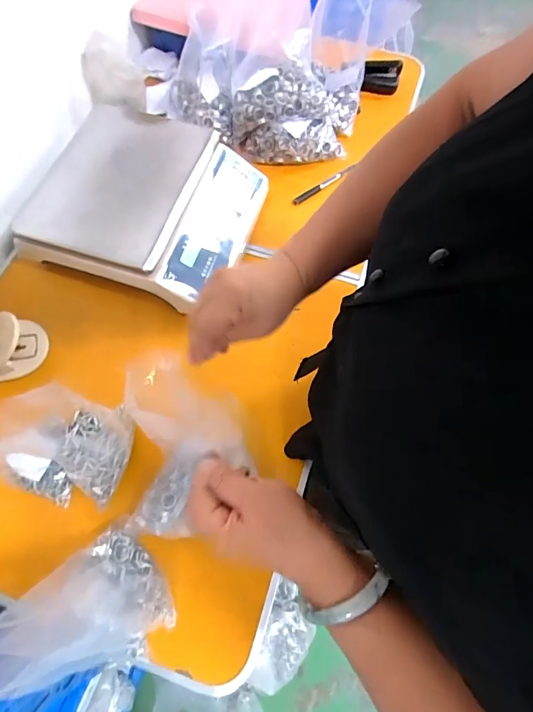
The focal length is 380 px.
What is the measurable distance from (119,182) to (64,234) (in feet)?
0.365

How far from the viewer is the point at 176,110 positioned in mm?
770

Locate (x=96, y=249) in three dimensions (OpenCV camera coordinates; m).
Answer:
(-0.243, -0.153, 0.545)

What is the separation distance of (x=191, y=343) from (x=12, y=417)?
249 millimetres

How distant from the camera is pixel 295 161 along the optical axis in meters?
0.735

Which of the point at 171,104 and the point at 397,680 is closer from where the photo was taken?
the point at 397,680

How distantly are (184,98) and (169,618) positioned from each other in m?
0.870

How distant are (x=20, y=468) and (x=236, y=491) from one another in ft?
1.182

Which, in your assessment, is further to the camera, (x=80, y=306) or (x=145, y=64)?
(x=145, y=64)

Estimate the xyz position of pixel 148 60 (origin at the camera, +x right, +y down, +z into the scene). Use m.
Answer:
(-0.245, -0.612, 0.787)

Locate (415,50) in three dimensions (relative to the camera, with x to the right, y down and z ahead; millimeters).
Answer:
(725, -1489, 1857)

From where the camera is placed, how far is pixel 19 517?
0.516m

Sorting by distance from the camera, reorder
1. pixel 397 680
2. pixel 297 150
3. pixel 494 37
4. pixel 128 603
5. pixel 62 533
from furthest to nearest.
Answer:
pixel 494 37 → pixel 297 150 → pixel 62 533 → pixel 128 603 → pixel 397 680

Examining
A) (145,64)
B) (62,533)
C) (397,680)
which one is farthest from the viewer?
(145,64)

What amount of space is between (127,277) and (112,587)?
40.6cm

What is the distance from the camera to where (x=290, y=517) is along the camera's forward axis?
0.884ft

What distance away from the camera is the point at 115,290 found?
0.644 metres

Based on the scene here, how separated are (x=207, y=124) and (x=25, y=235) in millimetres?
394

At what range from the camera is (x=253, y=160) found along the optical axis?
757 millimetres

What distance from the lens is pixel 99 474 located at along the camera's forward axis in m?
0.482

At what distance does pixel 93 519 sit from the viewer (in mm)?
520

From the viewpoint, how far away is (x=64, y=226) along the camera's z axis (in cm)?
55.5

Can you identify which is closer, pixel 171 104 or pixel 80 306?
pixel 80 306
